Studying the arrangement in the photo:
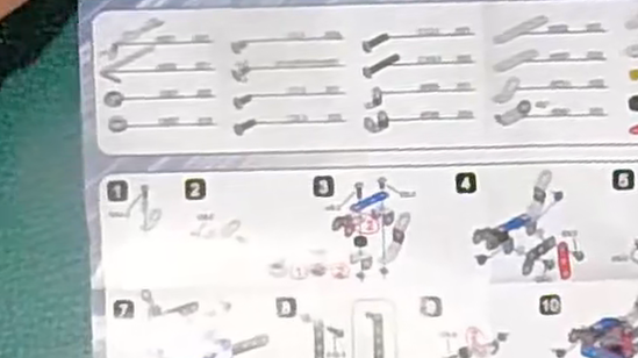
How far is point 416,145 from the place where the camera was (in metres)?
0.228

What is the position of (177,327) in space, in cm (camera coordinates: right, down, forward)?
(-4.0, 4.2, 24.1)

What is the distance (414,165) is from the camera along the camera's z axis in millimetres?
228

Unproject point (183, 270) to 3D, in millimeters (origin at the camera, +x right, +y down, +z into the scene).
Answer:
(-38, 25, 237)

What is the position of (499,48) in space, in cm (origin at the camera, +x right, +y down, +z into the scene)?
(5.1, -3.7, 22.3)

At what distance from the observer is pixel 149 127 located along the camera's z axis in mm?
233

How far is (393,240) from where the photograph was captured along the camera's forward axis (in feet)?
0.752

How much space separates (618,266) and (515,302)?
0.031m

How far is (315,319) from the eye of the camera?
236 millimetres

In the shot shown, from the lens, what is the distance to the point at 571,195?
0.745ft

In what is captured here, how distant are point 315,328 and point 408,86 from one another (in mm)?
73

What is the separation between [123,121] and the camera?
0.233 metres

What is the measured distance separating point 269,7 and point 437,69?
0.167 feet

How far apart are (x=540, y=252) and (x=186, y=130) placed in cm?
10.6

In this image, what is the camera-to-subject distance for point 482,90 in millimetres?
225

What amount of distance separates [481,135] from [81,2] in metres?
0.119

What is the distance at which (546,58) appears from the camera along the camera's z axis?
0.223 metres

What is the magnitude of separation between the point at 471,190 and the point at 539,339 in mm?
46
